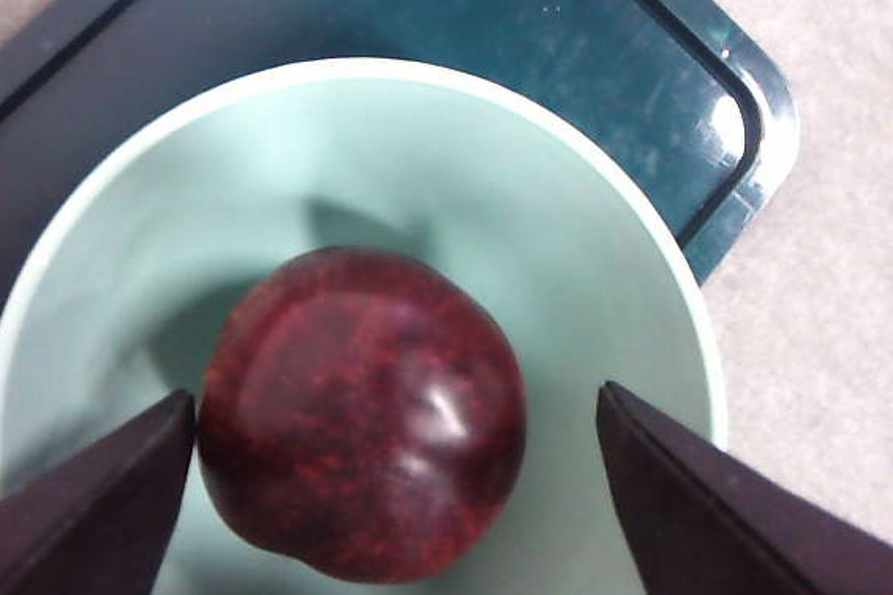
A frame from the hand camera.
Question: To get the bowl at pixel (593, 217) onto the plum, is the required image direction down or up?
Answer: down

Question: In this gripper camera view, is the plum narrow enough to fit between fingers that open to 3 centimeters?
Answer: no

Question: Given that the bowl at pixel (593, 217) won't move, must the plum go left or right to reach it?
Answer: right

